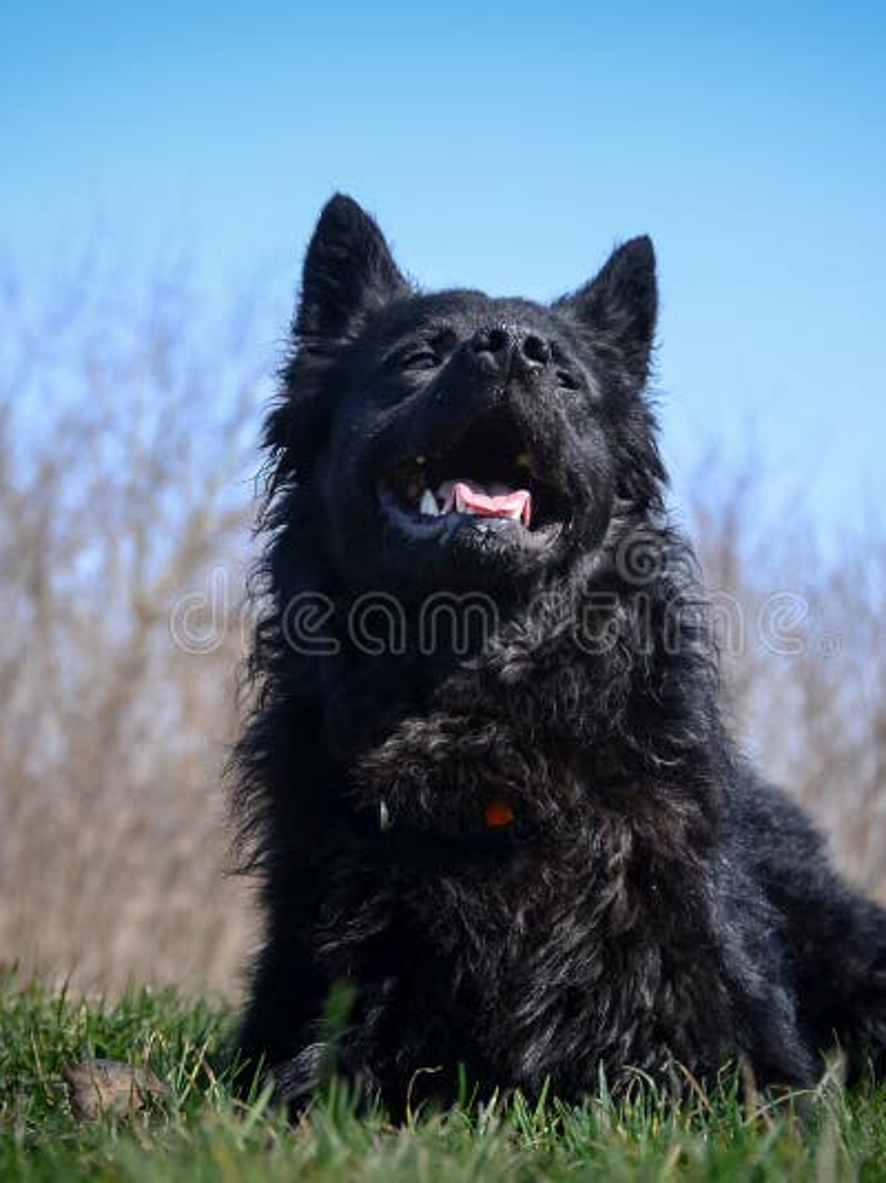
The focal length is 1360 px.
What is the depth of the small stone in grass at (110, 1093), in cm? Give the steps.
Endpoints: (67, 1093), (169, 1088)
Real size ≈ 24.6 cm
Apparent size = √((169 - 67)² + (1093 - 1088)²) = 102 px
Distance = focal length × real size / apparent size = 1360 × 24.6 / 102 = 328.0 cm
